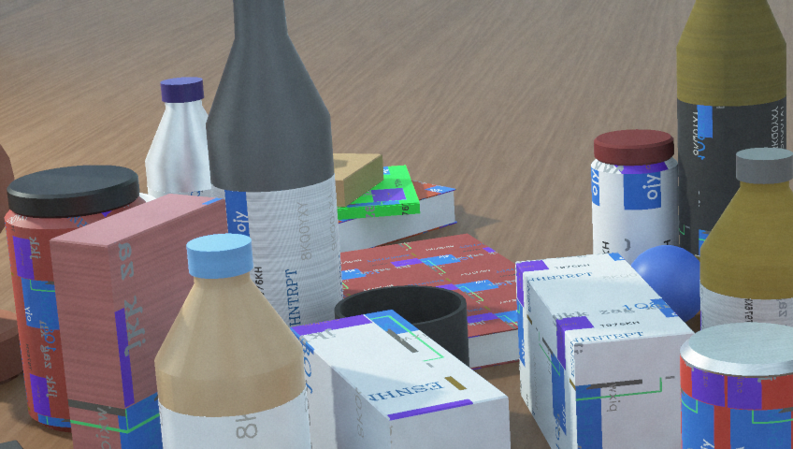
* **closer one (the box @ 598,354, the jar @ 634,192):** box
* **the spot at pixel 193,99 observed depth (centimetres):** 118.4
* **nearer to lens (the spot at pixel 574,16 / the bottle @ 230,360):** bottle @ 230,360
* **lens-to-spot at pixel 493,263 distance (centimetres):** 126.8
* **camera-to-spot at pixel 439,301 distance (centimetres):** 102.0
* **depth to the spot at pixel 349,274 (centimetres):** 126.2
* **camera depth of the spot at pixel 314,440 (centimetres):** 90.6
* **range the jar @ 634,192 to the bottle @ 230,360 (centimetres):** 51.2
